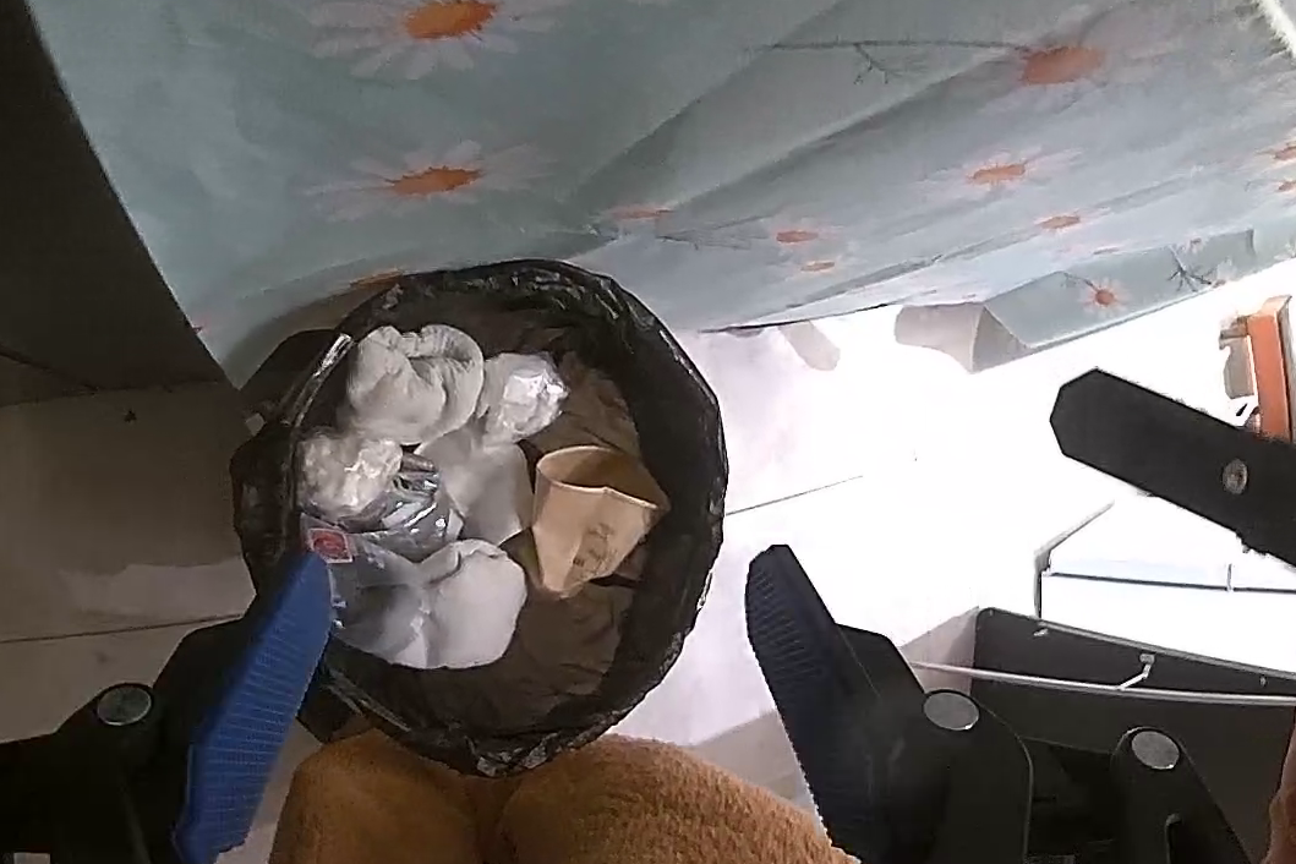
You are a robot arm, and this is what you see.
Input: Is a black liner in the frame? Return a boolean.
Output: true
